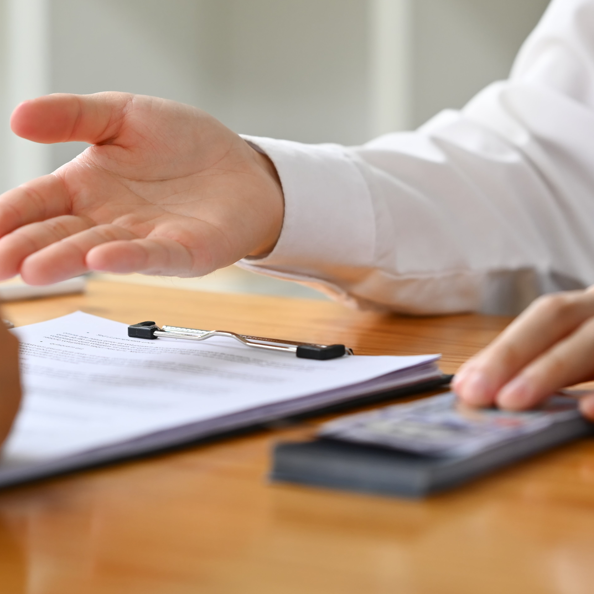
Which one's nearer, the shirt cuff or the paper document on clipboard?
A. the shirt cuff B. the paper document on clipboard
B. the paper document on clipboard
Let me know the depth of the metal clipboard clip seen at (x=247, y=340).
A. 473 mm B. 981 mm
B. 981 mm
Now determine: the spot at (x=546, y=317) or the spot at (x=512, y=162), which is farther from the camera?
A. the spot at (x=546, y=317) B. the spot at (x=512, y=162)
B. the spot at (x=512, y=162)
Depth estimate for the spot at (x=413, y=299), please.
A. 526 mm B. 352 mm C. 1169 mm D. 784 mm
C. 1169 mm
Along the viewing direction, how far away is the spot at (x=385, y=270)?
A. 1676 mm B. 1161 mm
B. 1161 mm
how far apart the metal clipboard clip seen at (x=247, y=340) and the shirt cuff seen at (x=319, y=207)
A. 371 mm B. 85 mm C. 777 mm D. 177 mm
D. 177 mm
